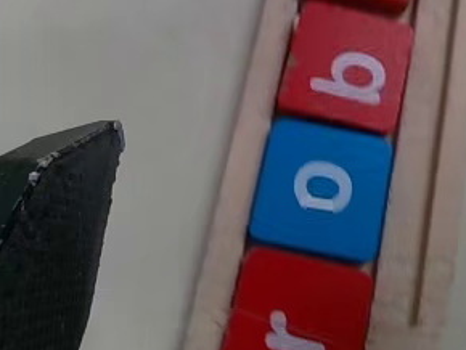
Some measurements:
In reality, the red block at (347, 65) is 3 centimetres wide.
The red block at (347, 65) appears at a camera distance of 17 centimetres.
